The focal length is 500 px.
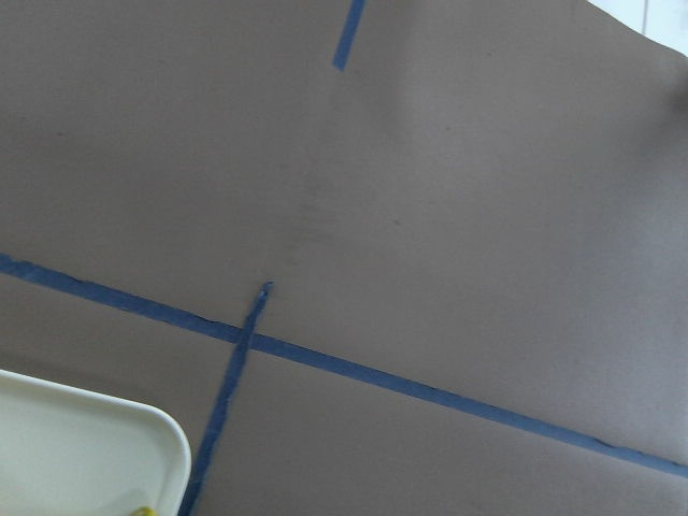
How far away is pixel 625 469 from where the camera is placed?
0.394 m

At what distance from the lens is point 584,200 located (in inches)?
16.95

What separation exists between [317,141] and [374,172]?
0.153ft

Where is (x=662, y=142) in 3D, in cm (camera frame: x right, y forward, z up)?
(30.7, 48.0, 11.4)

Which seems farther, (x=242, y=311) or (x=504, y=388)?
(x=504, y=388)

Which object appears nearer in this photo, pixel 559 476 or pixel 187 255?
pixel 187 255

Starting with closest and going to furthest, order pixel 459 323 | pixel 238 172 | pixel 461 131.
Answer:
pixel 238 172
pixel 459 323
pixel 461 131

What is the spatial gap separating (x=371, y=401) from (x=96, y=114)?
24.9 centimetres

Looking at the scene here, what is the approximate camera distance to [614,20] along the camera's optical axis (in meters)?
0.488

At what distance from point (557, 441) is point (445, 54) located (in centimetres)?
31.5

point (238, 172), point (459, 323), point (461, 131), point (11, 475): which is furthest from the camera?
point (461, 131)

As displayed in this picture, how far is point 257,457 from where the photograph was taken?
29.9 centimetres

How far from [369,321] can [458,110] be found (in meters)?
0.188

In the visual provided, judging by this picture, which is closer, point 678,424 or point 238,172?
point 238,172

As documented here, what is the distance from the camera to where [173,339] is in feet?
0.967

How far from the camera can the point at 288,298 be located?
324 mm

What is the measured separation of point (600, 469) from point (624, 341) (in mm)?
105

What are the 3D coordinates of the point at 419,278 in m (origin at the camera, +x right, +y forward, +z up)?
(0.054, 0.360, -0.013)

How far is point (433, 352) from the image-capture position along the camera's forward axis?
35.4 cm

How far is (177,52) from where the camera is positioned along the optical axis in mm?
328

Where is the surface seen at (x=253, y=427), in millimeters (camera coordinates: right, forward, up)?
(-55, 301, -100)

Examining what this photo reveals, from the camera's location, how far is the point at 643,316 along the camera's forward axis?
0.430m

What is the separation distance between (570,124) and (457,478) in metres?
0.313
